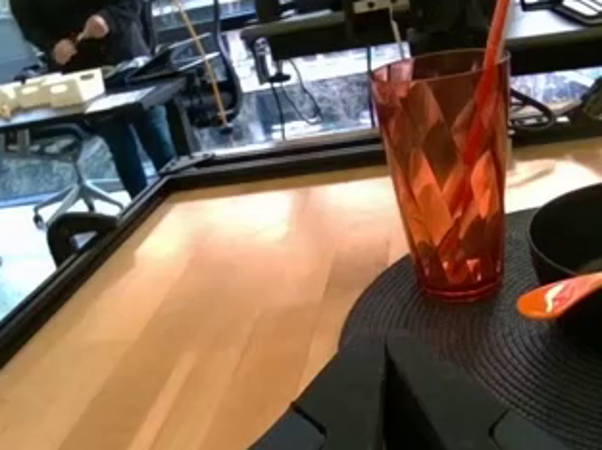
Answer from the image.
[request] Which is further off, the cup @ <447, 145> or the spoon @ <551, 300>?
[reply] the cup
